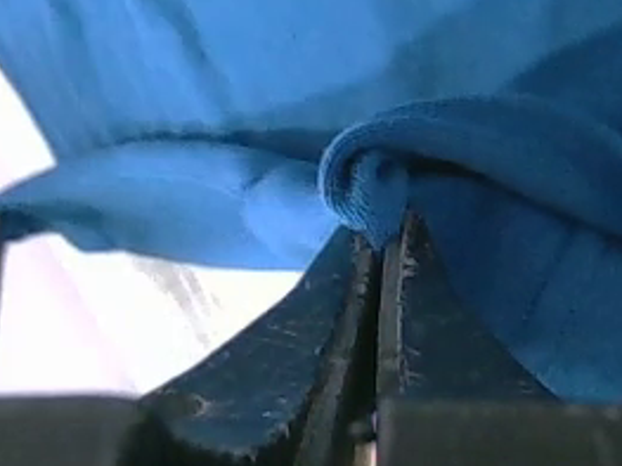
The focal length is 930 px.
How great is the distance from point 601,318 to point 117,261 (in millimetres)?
571

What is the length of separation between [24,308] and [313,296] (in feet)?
2.77

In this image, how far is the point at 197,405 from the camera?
0.08 meters

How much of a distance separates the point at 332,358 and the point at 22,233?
561 millimetres

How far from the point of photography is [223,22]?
1.115 ft

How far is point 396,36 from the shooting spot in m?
0.26

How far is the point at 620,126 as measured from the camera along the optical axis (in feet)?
0.64

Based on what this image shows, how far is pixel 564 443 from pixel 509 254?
12.7 cm

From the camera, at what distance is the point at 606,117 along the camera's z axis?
199mm

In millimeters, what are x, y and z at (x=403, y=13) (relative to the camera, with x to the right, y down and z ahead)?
(25, -60, 247)

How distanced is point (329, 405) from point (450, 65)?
178 millimetres

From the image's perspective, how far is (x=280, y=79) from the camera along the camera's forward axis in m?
0.33

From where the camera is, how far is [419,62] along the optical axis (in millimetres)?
255

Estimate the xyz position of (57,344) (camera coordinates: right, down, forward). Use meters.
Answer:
(-0.233, 0.100, 0.917)

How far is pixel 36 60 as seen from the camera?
1.872 ft

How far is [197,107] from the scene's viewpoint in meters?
0.40

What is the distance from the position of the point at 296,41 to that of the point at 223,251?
0.17m

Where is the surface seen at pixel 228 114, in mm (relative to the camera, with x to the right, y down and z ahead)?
(-33, -48, 380)
